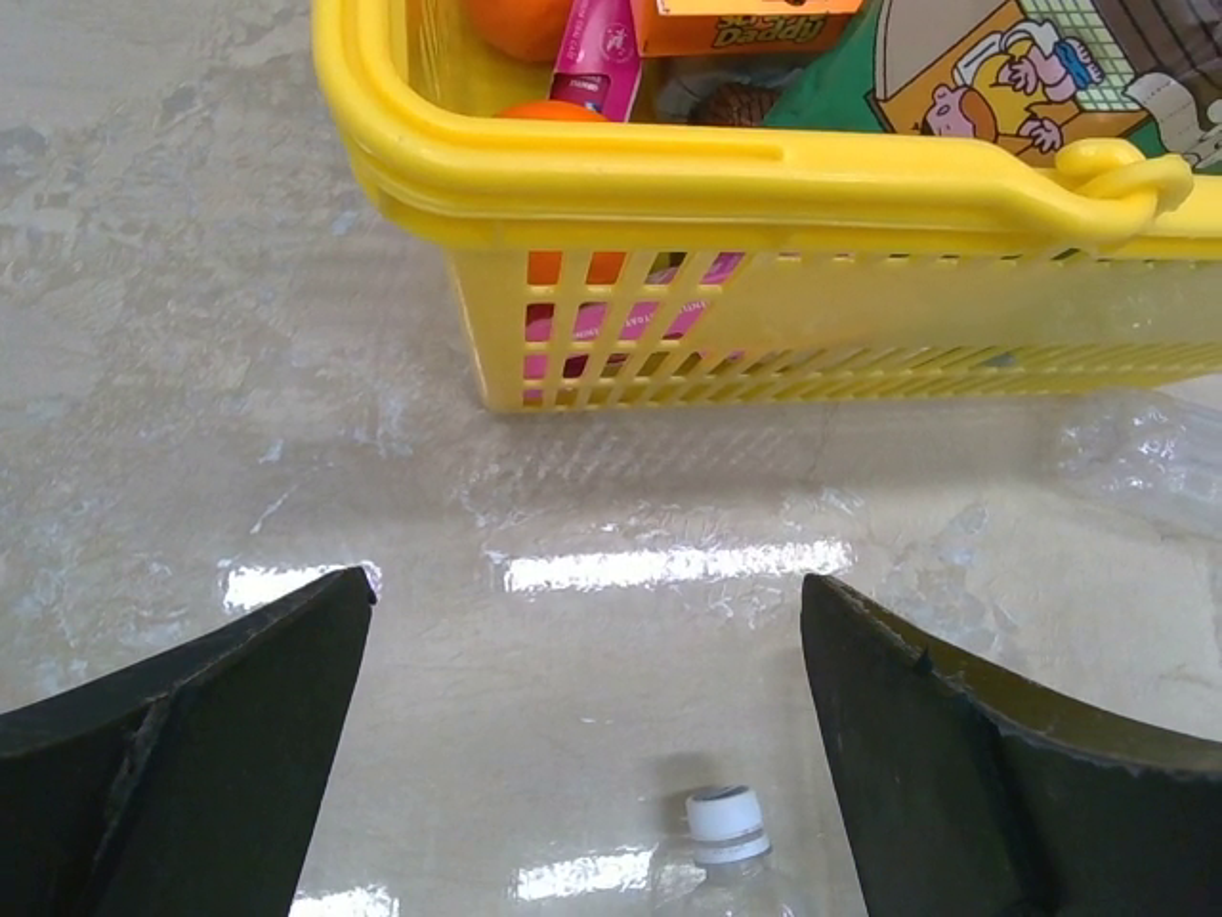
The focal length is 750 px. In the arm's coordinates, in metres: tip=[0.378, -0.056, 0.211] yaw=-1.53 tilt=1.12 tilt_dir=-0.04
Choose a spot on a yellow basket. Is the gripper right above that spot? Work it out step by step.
Yellow basket: at (990, 300)
Going straight down, the gripper lands at: (520, 632)
Offset right in the image ≈ 0.131 m
Offset up in the image ≈ 0.095 m
Image right, in the arm's axes = (cos(yaw), sin(yaw)) = (cos(-1.53), sin(-1.53)) = (0.041, -0.999)
Image up, in the arm's axes = (-sin(yaw), cos(yaw)) = (0.999, 0.041)
Move = offset right × image right + offset up × image up = 0.131 × (0.041, -0.999) + 0.095 × (0.999, 0.041) = (0.100, -0.127) m
Goal = tip + move = (0.378, -0.056) + (0.100, -0.127) = (0.478, -0.183) m
Length of the move = √(0.100² + (-0.127)²) = 0.162 m
Lined up (within 0.02 m)? 0.162 ≥ 0.02, so no
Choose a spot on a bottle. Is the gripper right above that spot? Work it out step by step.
Bottle: at (739, 887)
Going straight down, the gripper lands at: (520, 632)
Offset right in the image ≈ 0.101 m
Offset up in the image ≈ -0.109 m
Image right, in the arm's axes = (cos(yaw), sin(yaw)) = (cos(-1.53), sin(-1.53)) = (0.041, -0.999)
Image up, in the arm's axes = (-sin(yaw), cos(yaw)) = (0.999, 0.041)
Move = offset right × image right + offset up × image up = 0.101 × (0.041, -0.999) + (-0.109) × (0.999, 0.041) = (-0.105, -0.105) m
Goal = tip + move = (0.378, -0.056) + (-0.105, -0.105) = (0.273, -0.161) m
Length of the move = √((-0.105)² + (-0.105)²) = 0.148 m
Lined up (within 0.02 m)? 0.148 ≥ 0.02, so no
